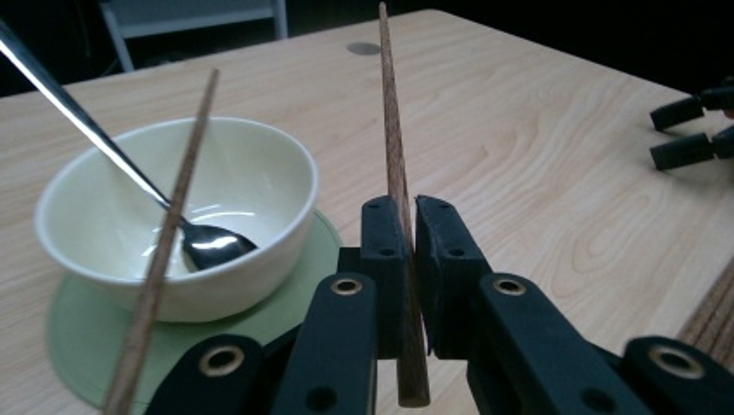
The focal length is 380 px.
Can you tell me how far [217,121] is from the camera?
221 millimetres

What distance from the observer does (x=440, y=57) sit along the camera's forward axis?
1.680 ft

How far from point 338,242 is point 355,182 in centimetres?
7.0

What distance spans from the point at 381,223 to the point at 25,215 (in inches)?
11.03

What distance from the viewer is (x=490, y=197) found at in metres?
0.295

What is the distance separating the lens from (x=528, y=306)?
2.52 inches

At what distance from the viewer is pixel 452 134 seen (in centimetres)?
36.4

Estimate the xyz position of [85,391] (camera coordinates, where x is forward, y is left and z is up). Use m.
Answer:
(0.168, 0.127, -0.083)

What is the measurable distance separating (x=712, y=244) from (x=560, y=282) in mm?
138

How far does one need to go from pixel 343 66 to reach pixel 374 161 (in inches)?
7.95

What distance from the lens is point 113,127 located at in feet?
1.085

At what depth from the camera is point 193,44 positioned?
6.335 feet

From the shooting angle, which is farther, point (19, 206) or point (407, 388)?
point (19, 206)

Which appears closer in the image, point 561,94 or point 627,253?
point 627,253

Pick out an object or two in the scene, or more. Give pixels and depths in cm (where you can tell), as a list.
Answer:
- pale green saucer [70,344]: 18.2 cm
- brown wooden chopstick [392,130]
- cream bowl [260,173]: 22.9 cm
- metal spoon [85,130]: 18.9 cm

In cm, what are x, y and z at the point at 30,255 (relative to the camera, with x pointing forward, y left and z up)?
(22.4, 20.2, -2.8)

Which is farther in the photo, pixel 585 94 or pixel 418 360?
pixel 585 94

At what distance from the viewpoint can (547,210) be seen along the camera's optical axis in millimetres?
290
